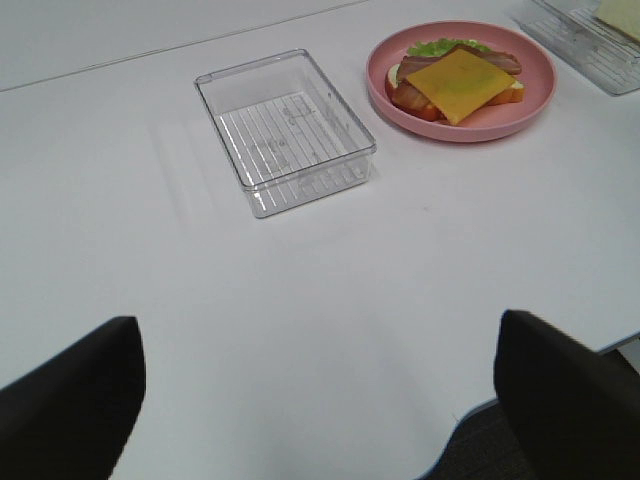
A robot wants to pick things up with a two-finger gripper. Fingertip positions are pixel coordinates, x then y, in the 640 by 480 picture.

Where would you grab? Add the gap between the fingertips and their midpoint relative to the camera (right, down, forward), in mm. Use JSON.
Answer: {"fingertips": [[302, 107], [361, 111]], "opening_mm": 66, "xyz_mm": [15, -119, 541]}

